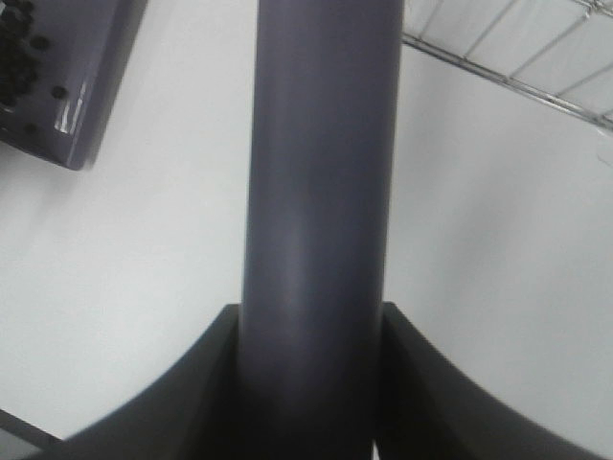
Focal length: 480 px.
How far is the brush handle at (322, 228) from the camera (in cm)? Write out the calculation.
Physical size ≈ 2.9 cm
Edges: (247, 224), (386, 233)
Size in pixels = √((386 - 247)² + (233 - 224)²) = 139 px
Depth = focal length × physical size / size in pixels = 480 × 2.9 / 139 = 10.0 cm
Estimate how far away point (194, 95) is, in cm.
37.2
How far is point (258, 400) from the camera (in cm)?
9.4
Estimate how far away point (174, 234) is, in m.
0.373
